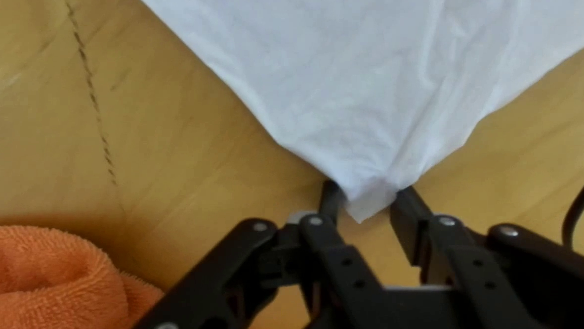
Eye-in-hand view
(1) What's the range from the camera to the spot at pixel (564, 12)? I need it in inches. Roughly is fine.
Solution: 6 in.
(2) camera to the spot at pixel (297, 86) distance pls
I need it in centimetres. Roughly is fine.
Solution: 15 cm.
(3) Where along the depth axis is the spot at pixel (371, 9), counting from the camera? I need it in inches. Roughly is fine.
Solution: 5 in.
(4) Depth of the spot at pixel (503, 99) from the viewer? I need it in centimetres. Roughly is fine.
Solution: 15 cm.
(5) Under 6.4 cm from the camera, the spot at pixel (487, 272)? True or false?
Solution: False.
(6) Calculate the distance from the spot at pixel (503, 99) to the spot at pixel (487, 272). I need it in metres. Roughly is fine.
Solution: 0.09 m.
